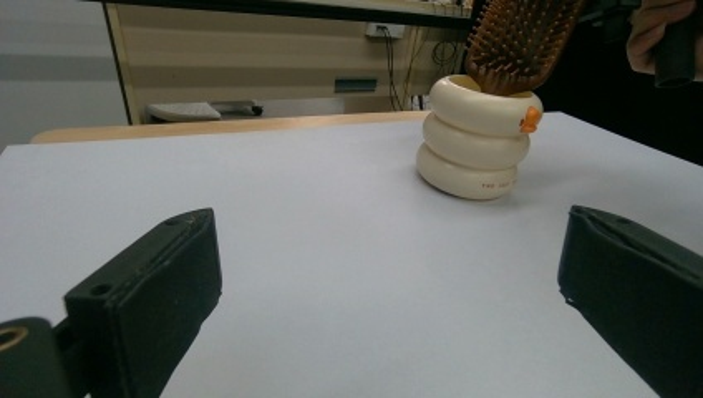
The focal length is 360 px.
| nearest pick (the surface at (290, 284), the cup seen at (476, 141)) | the surface at (290, 284) |
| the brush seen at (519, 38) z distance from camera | 315mm |
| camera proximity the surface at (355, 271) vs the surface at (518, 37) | the surface at (355, 271) |
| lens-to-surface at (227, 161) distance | 358mm |
